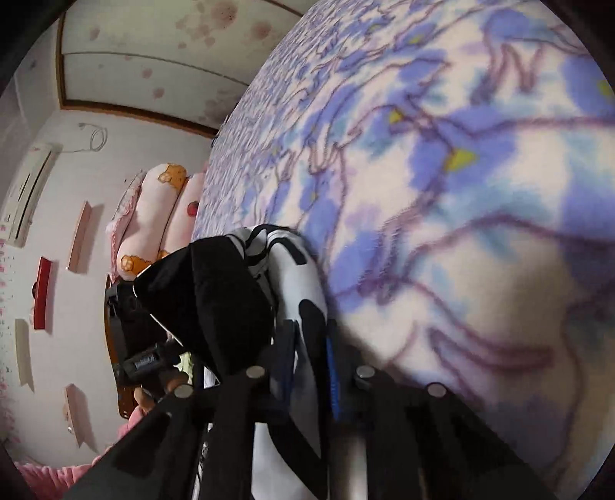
> The surface at (291,122) is how far from the camera, in metres?
0.252 metres
> Kindly provide the distance between the surface at (258,269) and the surface at (296,140). [metres]
0.154 metres
> From this vantage point, how far off is the surface at (142,316), in metres?
0.221 metres
> Ranking the surface at (296,140) and the surface at (106,278) by distance from the camera, which comes out farther?
The surface at (106,278)
> Distance of the surface at (191,389) from the lens, in metres?
0.066 metres
